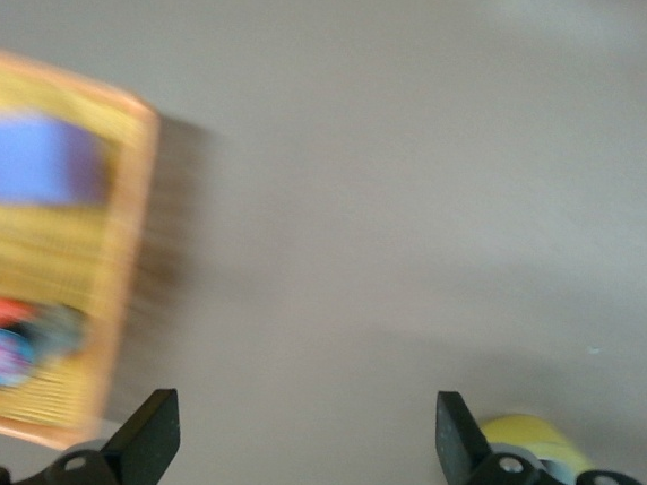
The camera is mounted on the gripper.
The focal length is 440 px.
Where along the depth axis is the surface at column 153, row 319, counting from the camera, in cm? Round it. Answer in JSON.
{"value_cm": 41}
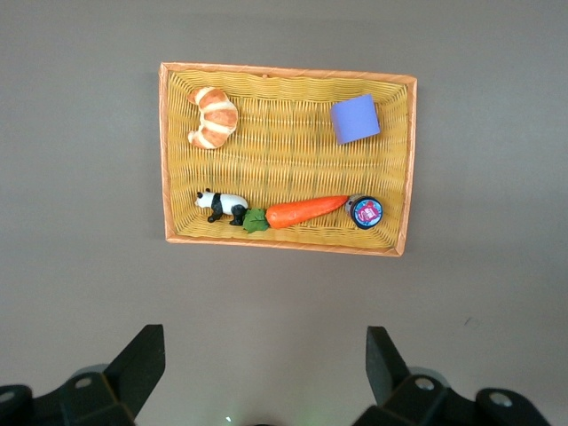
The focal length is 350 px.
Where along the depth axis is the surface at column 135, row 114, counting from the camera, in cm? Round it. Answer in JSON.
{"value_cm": 60}
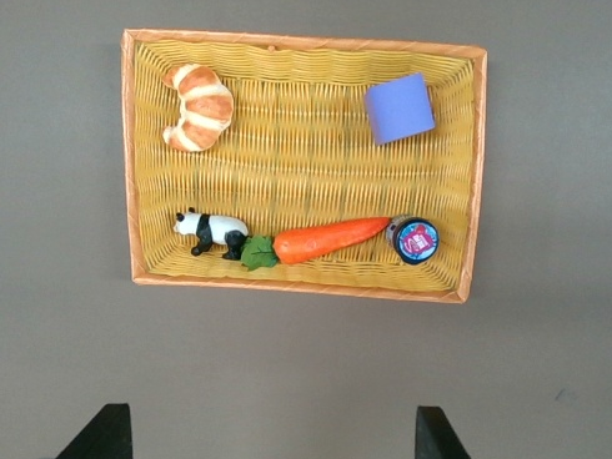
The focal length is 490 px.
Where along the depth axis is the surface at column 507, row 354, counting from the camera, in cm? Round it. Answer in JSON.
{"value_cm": 63}
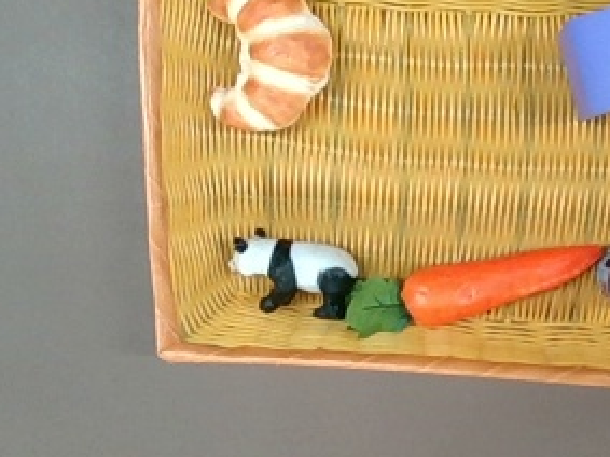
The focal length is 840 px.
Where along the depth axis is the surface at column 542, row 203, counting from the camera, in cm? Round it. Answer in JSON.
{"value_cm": 58}
